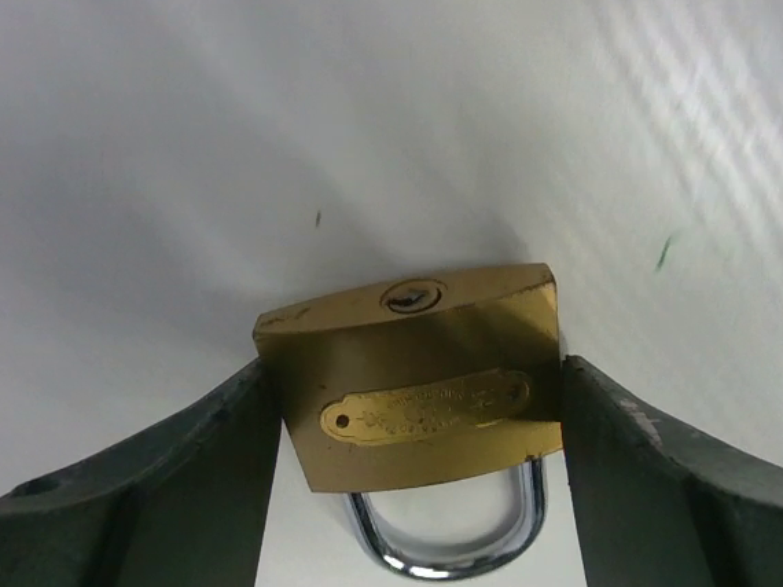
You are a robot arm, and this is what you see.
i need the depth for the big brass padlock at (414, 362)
Roughly 0.13 m.
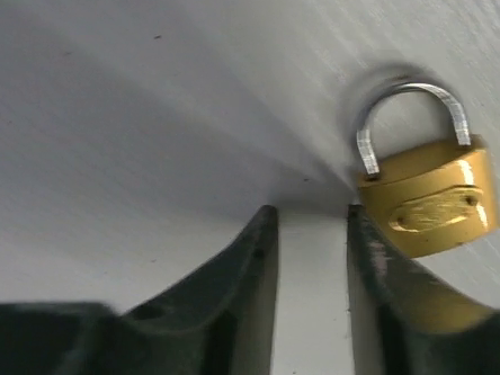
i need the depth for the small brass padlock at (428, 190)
Roughly 0.14 m.
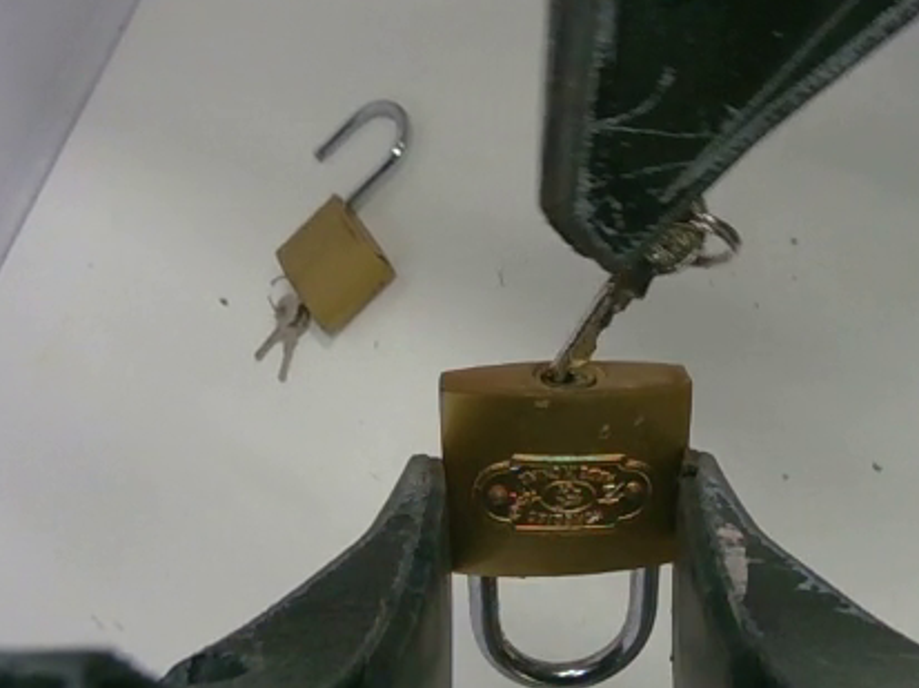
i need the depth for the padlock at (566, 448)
Roughly 0.14 m.
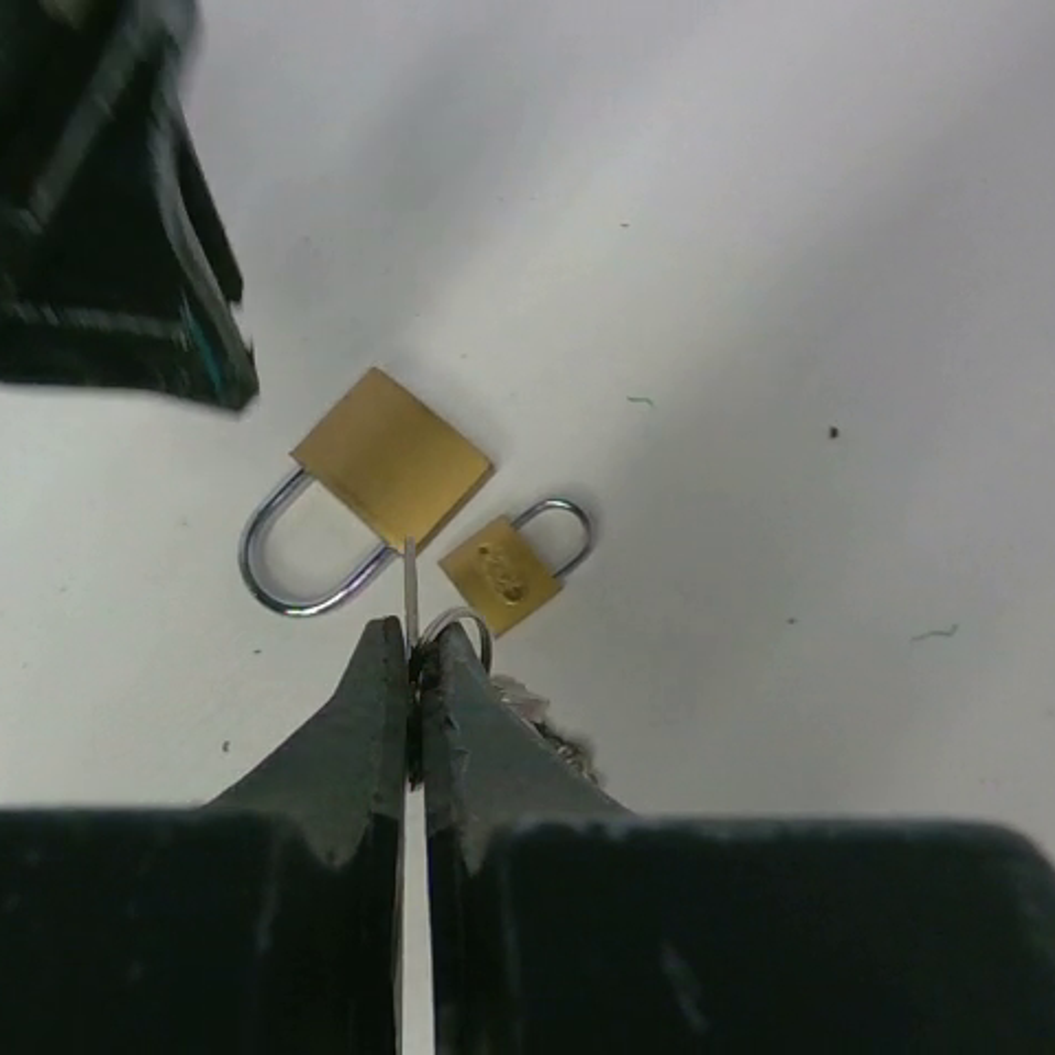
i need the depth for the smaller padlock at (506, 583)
Roughly 0.36 m.
